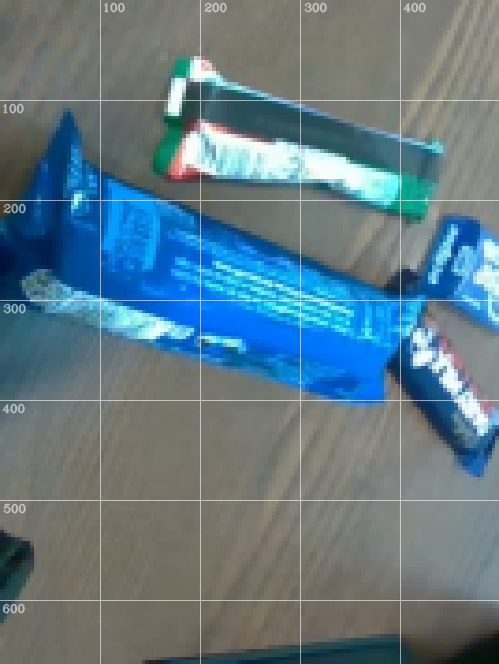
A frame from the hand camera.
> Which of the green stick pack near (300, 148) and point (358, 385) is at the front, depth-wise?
The green stick pack near (300, 148).
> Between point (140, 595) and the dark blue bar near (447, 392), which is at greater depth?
The dark blue bar near (447, 392).
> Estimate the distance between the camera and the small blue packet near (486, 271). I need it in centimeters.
Roughly 34.2 centimetres.
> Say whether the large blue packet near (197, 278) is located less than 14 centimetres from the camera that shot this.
No.
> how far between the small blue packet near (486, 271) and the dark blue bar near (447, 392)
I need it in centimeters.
Roughly 6.0 centimetres.
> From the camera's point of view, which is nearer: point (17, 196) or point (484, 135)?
Point (17, 196).
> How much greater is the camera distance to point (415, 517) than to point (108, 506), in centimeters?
Roughly 13.5 centimetres.
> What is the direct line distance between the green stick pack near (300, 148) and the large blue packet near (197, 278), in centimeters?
Roughly 6.9 centimetres.
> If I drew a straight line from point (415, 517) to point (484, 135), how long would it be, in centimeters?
Roughly 20.5 centimetres.
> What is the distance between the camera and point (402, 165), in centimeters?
Roughly 28.5 centimetres.
